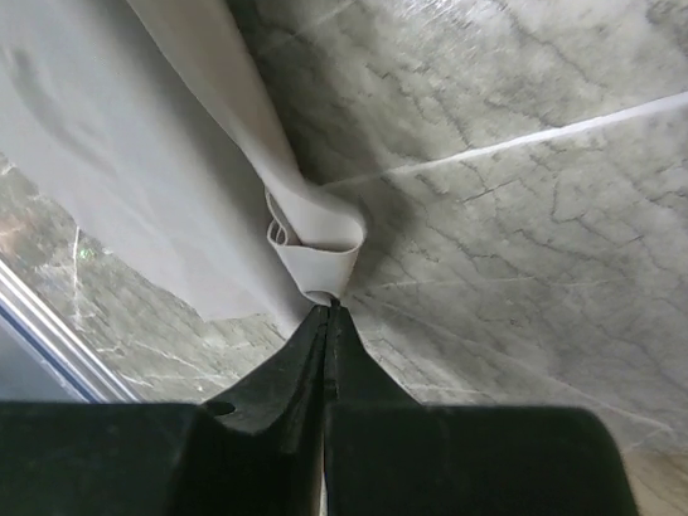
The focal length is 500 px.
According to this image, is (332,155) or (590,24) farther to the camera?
(332,155)

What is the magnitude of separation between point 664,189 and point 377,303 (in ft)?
0.275

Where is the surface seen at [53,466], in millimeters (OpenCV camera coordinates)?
(-19, 13, 32)

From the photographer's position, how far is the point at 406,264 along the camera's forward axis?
0.141 metres

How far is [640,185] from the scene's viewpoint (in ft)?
0.321

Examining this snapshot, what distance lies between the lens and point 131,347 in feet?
0.902

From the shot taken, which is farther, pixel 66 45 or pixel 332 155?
pixel 66 45

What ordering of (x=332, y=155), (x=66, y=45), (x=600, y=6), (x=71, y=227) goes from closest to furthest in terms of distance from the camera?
(x=600, y=6) < (x=332, y=155) < (x=66, y=45) < (x=71, y=227)

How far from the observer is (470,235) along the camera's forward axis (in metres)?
0.125

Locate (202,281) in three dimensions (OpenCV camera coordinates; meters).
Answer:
(-0.057, 0.009, 0.200)

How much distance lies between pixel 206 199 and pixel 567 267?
0.368 feet

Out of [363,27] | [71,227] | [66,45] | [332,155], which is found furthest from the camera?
[71,227]

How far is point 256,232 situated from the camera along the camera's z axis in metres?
0.162

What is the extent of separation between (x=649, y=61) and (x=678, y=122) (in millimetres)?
13

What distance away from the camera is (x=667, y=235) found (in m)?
0.101

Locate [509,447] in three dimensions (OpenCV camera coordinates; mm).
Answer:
(11, 12, 32)

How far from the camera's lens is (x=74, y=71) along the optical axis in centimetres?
16.6

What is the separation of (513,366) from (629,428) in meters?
0.033

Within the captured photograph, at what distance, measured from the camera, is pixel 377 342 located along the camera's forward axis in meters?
0.165

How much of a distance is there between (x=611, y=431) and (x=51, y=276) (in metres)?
0.282

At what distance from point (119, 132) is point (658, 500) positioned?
0.675 ft

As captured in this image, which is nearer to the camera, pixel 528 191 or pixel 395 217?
pixel 528 191

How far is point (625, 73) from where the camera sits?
0.292 ft
